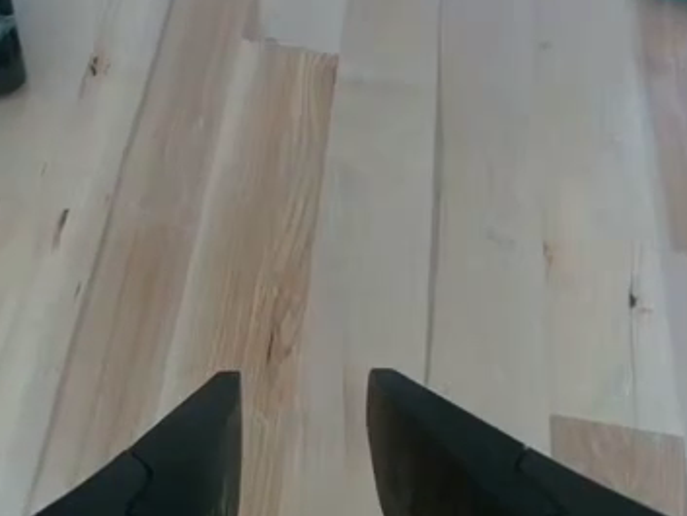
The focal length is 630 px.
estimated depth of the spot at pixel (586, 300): 24.8 centimeters.
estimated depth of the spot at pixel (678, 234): 27.0 centimeters.
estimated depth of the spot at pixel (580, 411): 22.7 centimeters.
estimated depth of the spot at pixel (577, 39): 31.2 centimeters.
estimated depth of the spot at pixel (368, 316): 22.9 centimeters.
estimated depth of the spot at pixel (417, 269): 24.1 centimeters.
